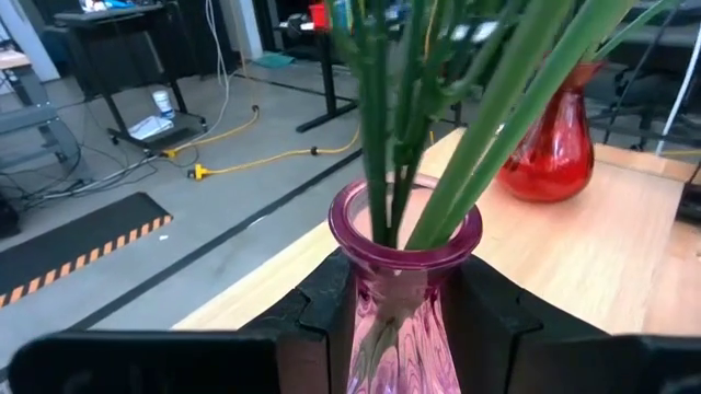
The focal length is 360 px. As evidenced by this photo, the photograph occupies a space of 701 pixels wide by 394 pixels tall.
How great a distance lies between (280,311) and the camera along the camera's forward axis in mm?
66

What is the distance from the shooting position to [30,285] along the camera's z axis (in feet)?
5.48

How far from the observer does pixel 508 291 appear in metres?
0.07

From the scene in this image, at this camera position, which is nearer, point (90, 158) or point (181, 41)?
point (90, 158)

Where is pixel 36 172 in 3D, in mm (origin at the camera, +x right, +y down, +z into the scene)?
(-2271, -204, 2512)

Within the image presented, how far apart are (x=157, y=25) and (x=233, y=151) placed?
1404 millimetres

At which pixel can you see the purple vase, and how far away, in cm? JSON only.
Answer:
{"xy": [404, 287], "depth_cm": 8.9}

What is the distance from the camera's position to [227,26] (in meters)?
3.82

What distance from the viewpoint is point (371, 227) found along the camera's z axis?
0.10 metres

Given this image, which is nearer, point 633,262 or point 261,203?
point 633,262

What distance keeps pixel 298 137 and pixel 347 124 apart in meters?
0.45

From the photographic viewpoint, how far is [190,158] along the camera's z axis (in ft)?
8.81

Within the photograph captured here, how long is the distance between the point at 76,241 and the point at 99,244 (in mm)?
153

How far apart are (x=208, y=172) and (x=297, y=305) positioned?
2.62 meters

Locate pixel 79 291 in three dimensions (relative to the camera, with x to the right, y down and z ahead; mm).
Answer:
(-1265, 419, 1616)

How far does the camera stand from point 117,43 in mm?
2889

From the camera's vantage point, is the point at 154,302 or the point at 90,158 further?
the point at 90,158

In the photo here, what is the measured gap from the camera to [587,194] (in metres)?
0.27
